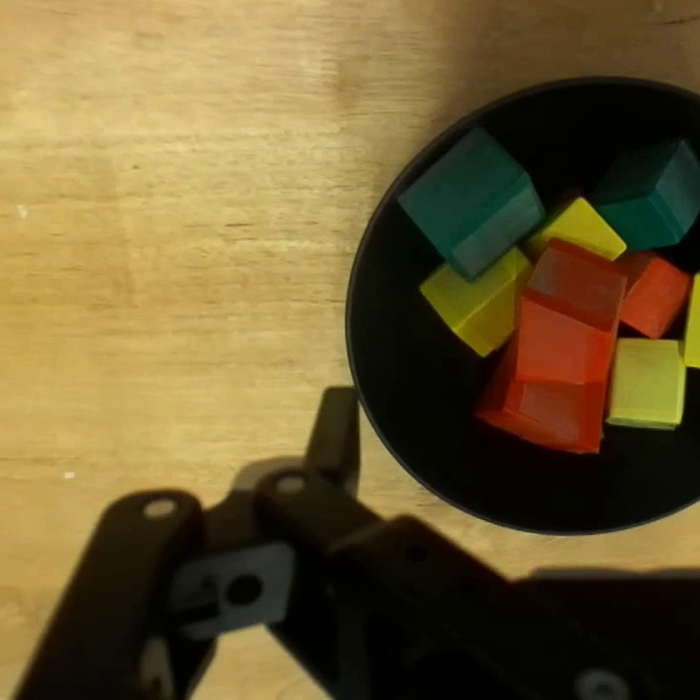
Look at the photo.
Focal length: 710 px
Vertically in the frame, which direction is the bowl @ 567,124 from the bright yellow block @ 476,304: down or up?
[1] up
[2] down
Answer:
[1]
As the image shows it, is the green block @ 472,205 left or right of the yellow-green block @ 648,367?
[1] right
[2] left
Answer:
[2]
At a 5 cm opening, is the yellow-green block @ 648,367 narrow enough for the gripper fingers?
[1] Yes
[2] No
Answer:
[1]
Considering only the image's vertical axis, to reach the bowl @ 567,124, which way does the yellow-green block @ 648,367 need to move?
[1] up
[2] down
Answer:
[1]
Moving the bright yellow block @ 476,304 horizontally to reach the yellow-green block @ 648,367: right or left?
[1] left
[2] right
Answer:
[2]
